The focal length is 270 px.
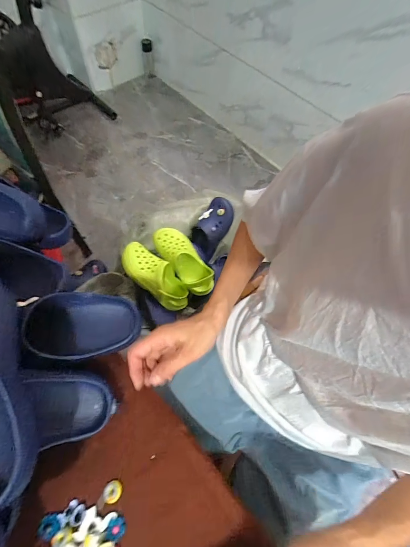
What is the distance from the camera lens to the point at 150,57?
6.064 ft

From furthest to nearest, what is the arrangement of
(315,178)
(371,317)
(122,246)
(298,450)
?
(122,246)
(298,450)
(315,178)
(371,317)

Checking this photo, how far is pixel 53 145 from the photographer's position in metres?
1.529

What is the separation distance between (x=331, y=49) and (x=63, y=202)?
134.1cm

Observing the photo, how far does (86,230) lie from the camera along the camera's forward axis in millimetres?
1287

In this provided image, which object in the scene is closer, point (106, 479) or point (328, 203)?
point (328, 203)

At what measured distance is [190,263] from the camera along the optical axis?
0.996m

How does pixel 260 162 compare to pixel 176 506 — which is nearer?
pixel 176 506

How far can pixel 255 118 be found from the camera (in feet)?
4.542

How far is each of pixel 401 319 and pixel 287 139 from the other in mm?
1388

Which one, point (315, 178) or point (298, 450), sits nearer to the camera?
point (315, 178)

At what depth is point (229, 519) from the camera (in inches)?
15.17

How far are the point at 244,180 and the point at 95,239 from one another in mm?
835

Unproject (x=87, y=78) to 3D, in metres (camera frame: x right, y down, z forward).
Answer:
(-0.873, -1.448, 2.029)

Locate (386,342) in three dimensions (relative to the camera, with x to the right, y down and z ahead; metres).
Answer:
(0.150, 0.057, 0.225)

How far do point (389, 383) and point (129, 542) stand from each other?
39.1 cm

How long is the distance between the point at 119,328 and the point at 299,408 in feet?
1.051

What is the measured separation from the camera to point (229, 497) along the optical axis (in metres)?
0.402

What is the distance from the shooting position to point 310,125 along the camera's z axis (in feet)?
4.259

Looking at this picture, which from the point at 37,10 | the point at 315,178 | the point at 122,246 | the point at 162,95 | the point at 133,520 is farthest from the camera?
the point at 162,95

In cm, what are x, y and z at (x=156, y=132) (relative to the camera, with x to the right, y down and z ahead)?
(-30.4, -87.8, 170.8)

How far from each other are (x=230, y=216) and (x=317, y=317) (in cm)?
86.6

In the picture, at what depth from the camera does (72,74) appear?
76.35 inches
